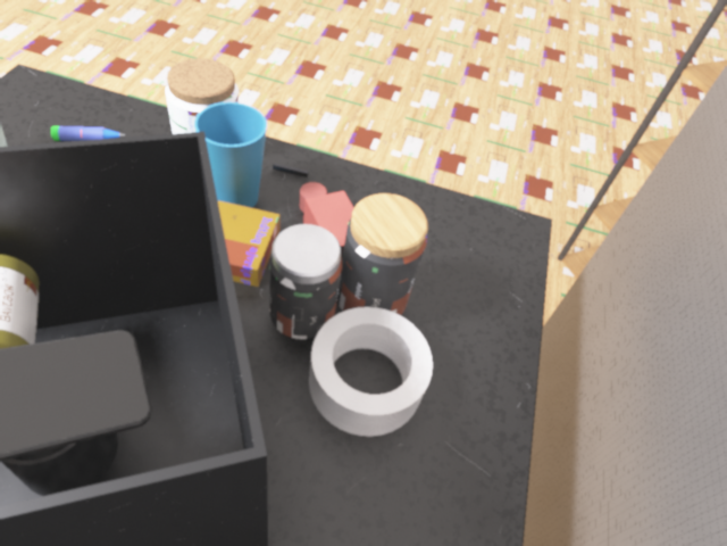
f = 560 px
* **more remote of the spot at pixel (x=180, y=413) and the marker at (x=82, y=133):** marker at (x=82, y=133)
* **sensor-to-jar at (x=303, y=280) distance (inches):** 20
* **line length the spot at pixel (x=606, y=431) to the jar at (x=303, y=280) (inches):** 14
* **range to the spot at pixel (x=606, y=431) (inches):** 23
